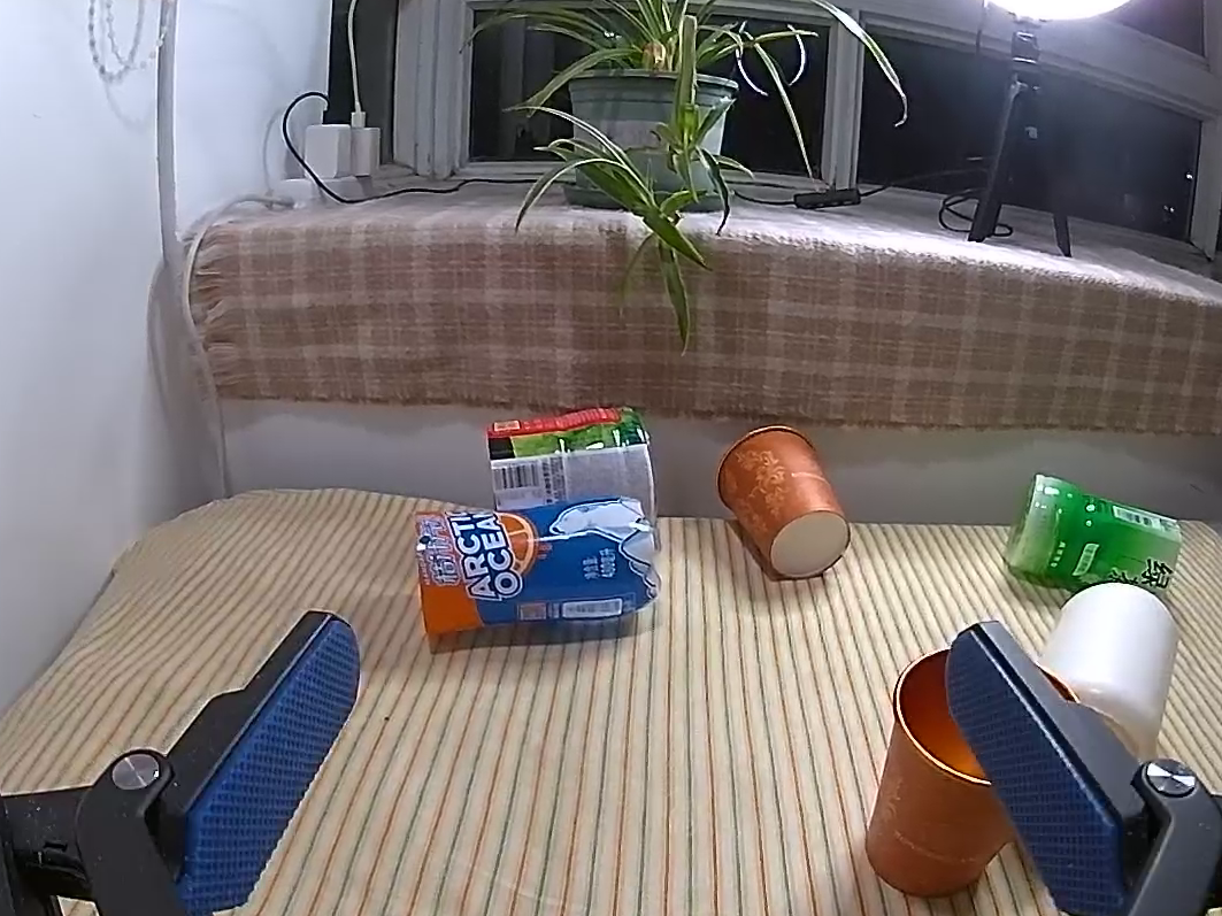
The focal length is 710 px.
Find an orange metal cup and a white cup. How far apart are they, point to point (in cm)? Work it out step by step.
Orange metal cup: pixel (775, 486), depth ≈ 42.2 cm
White cup: pixel (1107, 647), depth ≈ 25.2 cm
Offset in the image plane ≈ 13.8 cm
Depth offset = 42.2 - 25.2 = 17.0 cm
Straight-line distance = √(offset in the image plane² + depth offset²) = √(13.8² + 17.0²) = 21.9 cm
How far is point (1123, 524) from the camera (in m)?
0.380
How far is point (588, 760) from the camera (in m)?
0.284
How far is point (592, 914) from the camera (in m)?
0.210
